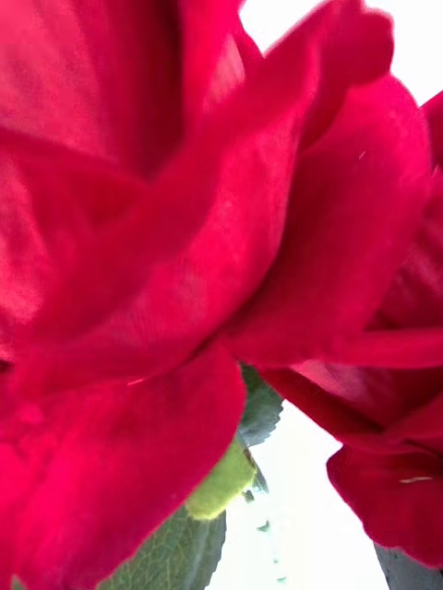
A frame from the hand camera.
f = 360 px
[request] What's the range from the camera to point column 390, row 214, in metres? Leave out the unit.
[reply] 0.039
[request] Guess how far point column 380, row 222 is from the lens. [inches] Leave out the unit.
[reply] 1.5
